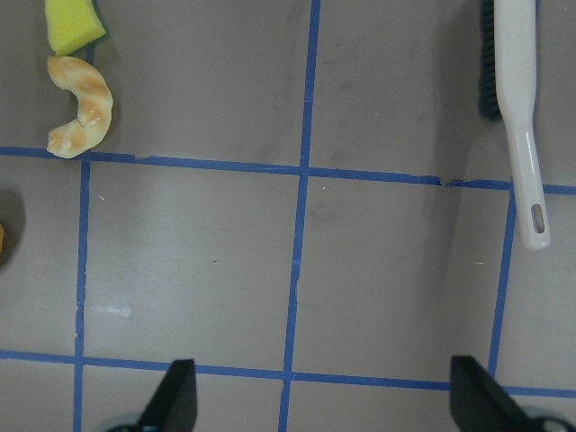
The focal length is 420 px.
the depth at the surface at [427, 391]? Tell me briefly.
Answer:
Depth: 48.9 centimeters.
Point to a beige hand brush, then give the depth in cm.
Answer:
[517, 109], 40.1 centimeters
